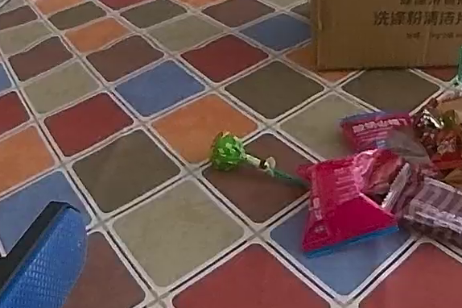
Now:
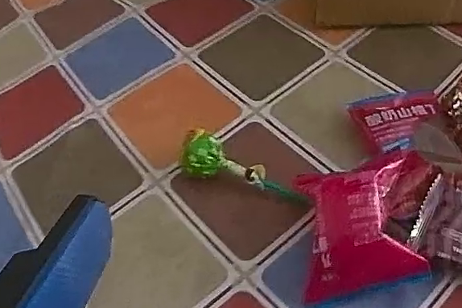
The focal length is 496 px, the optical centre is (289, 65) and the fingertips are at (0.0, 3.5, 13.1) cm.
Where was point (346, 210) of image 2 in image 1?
[333, 182]
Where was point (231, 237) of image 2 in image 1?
[247, 208]
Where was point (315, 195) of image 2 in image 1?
[310, 175]
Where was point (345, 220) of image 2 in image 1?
[332, 188]
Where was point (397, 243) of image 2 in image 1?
[369, 200]
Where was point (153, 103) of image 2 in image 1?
[187, 120]
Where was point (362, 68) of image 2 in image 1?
[353, 98]
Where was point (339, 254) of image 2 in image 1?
[327, 212]
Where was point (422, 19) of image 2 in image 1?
[402, 63]
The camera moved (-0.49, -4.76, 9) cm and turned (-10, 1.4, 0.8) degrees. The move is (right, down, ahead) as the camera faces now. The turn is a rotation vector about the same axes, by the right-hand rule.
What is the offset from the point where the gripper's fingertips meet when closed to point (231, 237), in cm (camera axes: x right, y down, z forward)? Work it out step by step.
In image 1: (247, 208)
Lens distortion: small
With the camera's turn undone = (247, 208) rotated by (10, -1.4, -0.8) degrees = (238, 119)
Parallax in y = 119 − 237 = -118 px
Pixels from centre = 119 − 65 = 54 px
Depth = (focal length × move down − pixels from centre × move ahead) / parallax = (496 × (-4.76) − 54 × 9) / (-118) = (-2360.96 − 486) / (-118) = -2846.96 / (-118) = 24.1 cm
Right of the camera ≈ -3.0 cm
Down from the camera ≈ 8.8 cm
Offset = (right, down, depth) − fingertips = (-3.0, 8.8, 24.1) − (0.0, 3.5, 13.1) = (-3.0, 5.3, 11.0) cm
If I closed now, would that point be between the fingertips? no
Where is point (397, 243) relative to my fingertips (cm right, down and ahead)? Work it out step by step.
In image 1: (369, 200)
Lens distortion: large, but it has little effect on this depth
With the camera's turn undone = (369, 200) rotated by (10, -1.4, -0.8) degrees = (356, 109)
Parallax in y = 109 − 243 = -134 px
Pixels from centre = 109 − 65 = 44 px
Depth = (focal length × move down − pixels from centre × move ahead) / parallax = (496 × (-4.76) − 44 × 9) / (-134) = (-2360.96 − 396) / (-134) = -2756.96 / (-134) = 20.6 cm
Right of the camera ≈ 4.8 cm
Down from the camera ≈ 7.9 cm
Offset = (right, down, depth) − fingertips = (4.8, 7.9, 20.6) − (0.0, 3.5, 13.1) = (4.8, 4.4, 7.5) cm
If I closed now, would that point be between the fingertips? no
